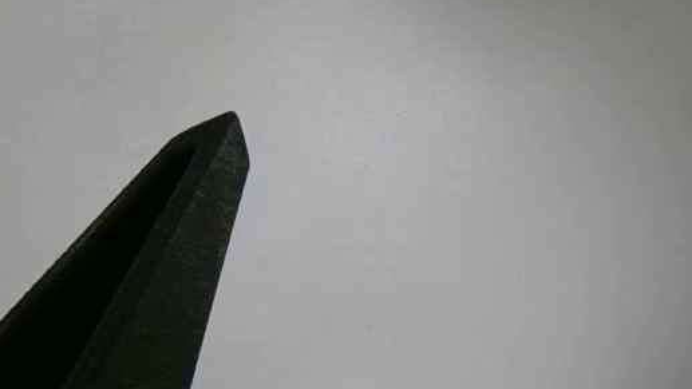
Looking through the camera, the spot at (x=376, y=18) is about 10.1 in away.
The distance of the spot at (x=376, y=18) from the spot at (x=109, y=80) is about 3.2 in.
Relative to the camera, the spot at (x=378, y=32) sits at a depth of 10.1 in.
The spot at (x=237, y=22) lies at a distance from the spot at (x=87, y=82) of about 1.9 in.
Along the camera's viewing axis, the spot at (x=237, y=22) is 10.3 in out.
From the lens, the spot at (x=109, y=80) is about 10.7 in away.
